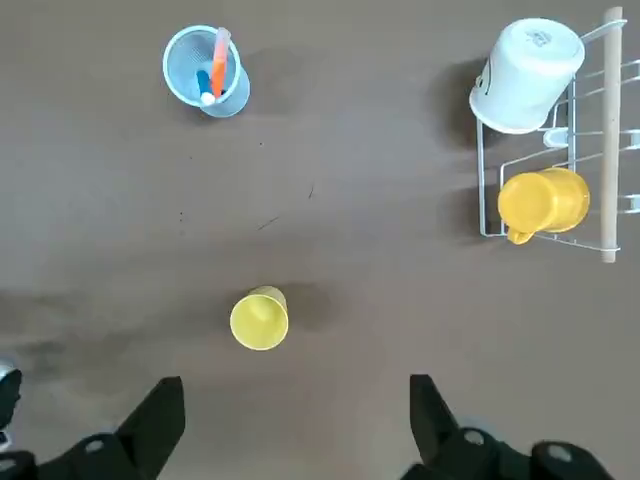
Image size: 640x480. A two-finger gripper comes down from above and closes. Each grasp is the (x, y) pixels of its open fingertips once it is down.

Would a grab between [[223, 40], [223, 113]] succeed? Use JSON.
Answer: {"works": false, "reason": "finger_hits_object"}

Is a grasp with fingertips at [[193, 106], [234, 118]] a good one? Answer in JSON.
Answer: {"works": false, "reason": "slips"}

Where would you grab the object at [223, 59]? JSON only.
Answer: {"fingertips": [[161, 74], [234, 100]]}

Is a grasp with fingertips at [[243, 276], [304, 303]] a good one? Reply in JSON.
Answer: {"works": false, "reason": "slips"}

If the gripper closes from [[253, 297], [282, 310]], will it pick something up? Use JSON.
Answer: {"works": false, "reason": "too_narrow"}

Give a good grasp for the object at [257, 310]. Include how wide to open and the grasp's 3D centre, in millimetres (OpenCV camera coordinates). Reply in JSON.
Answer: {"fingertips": [[237, 295], [294, 320]], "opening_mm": 90, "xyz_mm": [-81, 97, 567]}

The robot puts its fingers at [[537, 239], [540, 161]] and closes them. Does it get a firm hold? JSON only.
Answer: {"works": true}

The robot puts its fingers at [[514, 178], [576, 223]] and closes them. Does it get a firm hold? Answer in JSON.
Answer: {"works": false, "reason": "slips"}

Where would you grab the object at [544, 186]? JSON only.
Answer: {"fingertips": [[545, 238], [550, 163]]}

